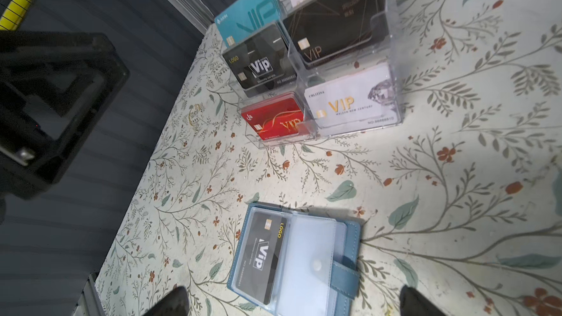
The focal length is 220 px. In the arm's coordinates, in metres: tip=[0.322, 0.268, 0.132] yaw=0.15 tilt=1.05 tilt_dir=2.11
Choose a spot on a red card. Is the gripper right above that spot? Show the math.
Red card: pixel (273, 118)
Spot straight below the gripper: (370, 295)
Offset right in the picture ≈ -0.077 m
Offset up in the picture ≈ 0.185 m
Picture right, in the arm's axes = (cos(yaw), sin(yaw)) = (cos(0.15), sin(0.15)) = (0.989, 0.149)
Picture up, in the arm's axes = (-sin(yaw), cos(yaw)) = (-0.149, 0.989)
Move = offset right × picture right + offset up × picture up = -0.077 × (0.989, 0.149) + 0.185 × (-0.149, 0.989) = (-0.104, 0.171) m
New position = tip + move = (0.322, 0.268) + (-0.104, 0.171) = (0.218, 0.439) m
Distance to move = √((-0.104)² + 0.171²) = 0.200 m
Lined up (within 0.02 m)? 0.200 ≥ 0.02, so no
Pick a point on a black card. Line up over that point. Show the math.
Black card: pixel (256, 271)
Spot straight below the gripper: (370, 295)
Offset right in the picture ≈ -0.122 m
Offset up in the picture ≈ 0.022 m
Picture right, in the arm's axes = (cos(yaw), sin(yaw)) = (cos(0.15), sin(0.15)) = (0.989, 0.149)
Picture up, in the arm's axes = (-sin(yaw), cos(yaw)) = (-0.149, 0.989)
Move = offset right × picture right + offset up × picture up = -0.122 × (0.989, 0.149) + 0.022 × (-0.149, 0.989) = (-0.124, 0.004) m
New position = tip + move = (0.322, 0.268) + (-0.124, 0.004) = (0.198, 0.272) m
Distance to move = √((-0.124)² + 0.004²) = 0.124 m
Lined up to begin with (within 0.02 m)? 0.124 ≥ 0.02, so no
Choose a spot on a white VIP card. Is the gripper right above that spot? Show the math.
White VIP card: pixel (354, 98)
Spot straight below the gripper: (370, 295)
Offset right in the picture ≈ 0.023 m (measured parallel to the ground, though from here the point appears left of the landing spot)
Offset up in the picture ≈ 0.161 m
Picture right, in the arm's axes = (cos(yaw), sin(yaw)) = (cos(0.15), sin(0.15)) = (0.989, 0.149)
Picture up, in the arm's axes = (-sin(yaw), cos(yaw)) = (-0.149, 0.989)
Move = offset right × picture right + offset up × picture up = 0.023 × (0.989, 0.149) + 0.161 × (-0.149, 0.989) = (-0.001, 0.163) m
New position = tip + move = (0.322, 0.268) + (-0.001, 0.163) = (0.321, 0.431) m
Distance to move = √((-0.001)² + 0.163²) = 0.163 m
Lined up (within 0.02 m)? 0.163 ≥ 0.02, so no
